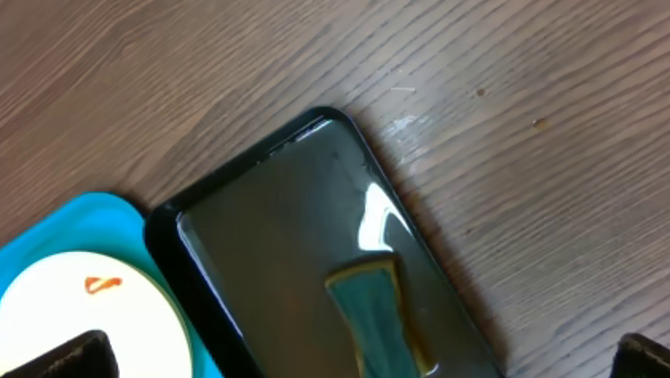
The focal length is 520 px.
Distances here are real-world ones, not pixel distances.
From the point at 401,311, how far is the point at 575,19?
Approx. 0.243 m

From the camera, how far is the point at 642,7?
Approx. 0.338 m

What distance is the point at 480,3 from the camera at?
Approx. 0.361 m

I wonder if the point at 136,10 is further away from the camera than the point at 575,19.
Yes

